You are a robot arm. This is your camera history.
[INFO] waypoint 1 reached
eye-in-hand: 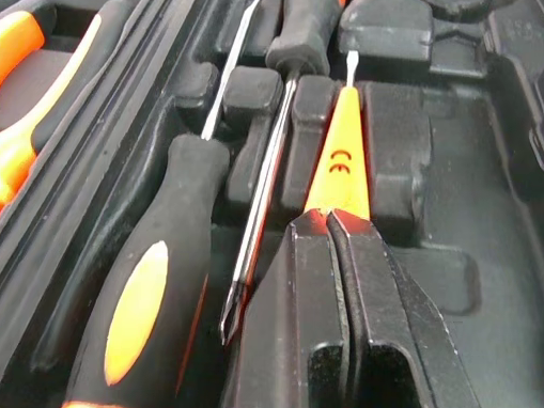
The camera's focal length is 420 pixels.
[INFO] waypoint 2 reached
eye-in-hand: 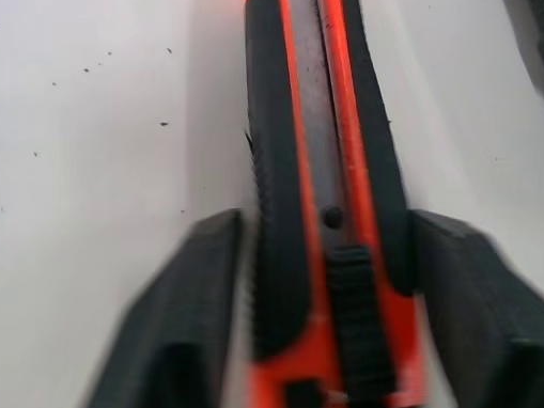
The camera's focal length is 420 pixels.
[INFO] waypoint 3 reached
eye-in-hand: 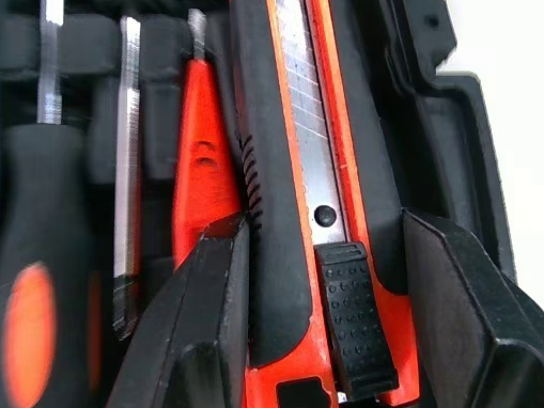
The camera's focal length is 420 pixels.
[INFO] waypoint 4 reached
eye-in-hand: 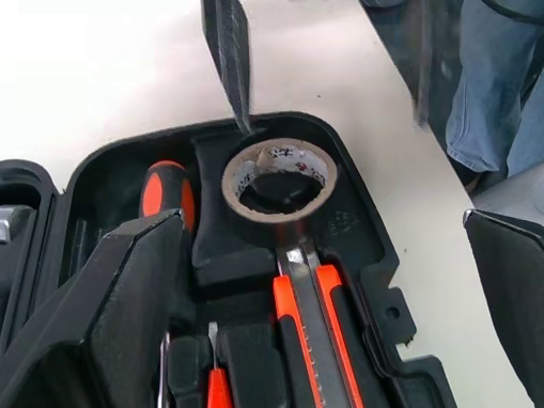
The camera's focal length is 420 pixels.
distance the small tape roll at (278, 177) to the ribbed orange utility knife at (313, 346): 8.7 centimeters.
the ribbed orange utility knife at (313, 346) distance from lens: 15.7 centimeters.
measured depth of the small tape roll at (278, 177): 21.2 centimeters.
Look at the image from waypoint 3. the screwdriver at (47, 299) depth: 9.6 centimeters.
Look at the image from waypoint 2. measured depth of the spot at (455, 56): 11.3 centimeters.
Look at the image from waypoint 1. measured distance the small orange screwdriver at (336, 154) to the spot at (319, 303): 5.8 centimeters.
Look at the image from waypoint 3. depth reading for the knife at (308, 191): 10.9 centimeters.
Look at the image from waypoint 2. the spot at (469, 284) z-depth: 6.9 centimeters.
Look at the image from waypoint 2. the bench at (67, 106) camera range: 10.3 centimeters.
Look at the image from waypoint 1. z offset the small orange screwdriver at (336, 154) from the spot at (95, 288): 2.2 centimeters.
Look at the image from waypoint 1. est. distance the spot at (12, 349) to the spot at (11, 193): 4.7 centimeters.
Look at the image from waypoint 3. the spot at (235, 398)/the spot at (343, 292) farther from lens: The spot at (343, 292).
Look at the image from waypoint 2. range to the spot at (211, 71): 10.5 centimeters.
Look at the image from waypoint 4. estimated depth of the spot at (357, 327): 16.2 centimeters.
